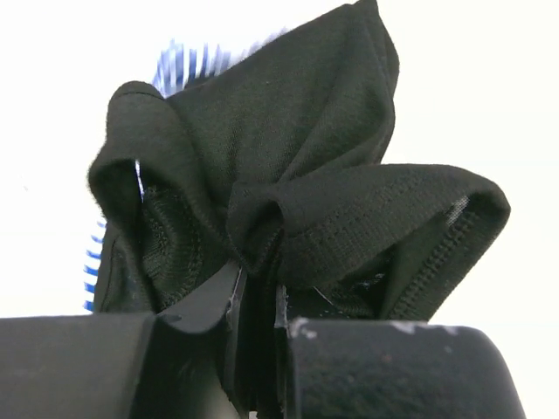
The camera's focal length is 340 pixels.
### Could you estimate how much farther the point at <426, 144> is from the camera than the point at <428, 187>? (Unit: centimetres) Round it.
approximately 20 cm

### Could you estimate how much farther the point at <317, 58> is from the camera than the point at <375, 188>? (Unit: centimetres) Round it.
approximately 5 cm

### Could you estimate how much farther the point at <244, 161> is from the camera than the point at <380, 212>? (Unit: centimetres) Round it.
approximately 4 cm

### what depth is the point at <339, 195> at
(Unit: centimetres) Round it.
approximately 11 cm

